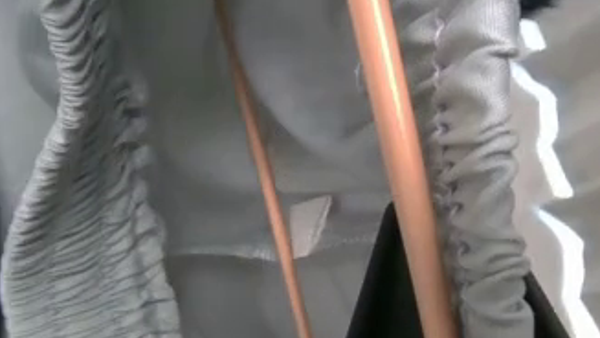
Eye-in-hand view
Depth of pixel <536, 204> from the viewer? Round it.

Roughly 1.5 meters.

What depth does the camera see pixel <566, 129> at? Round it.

Roughly 1.5 meters.

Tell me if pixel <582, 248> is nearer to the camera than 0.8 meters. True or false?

False.

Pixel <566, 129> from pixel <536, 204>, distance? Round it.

Roughly 0.2 meters.

